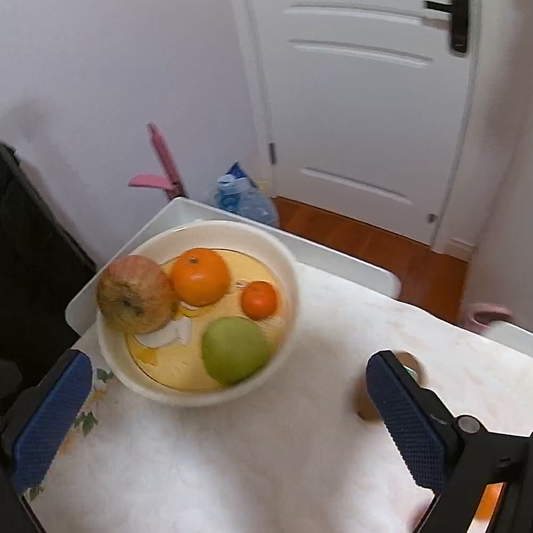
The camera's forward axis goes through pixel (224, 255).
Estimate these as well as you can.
position of the green apple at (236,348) wrt camera, x right, y down, z forward, units millimetres?
(7, 63, 233)
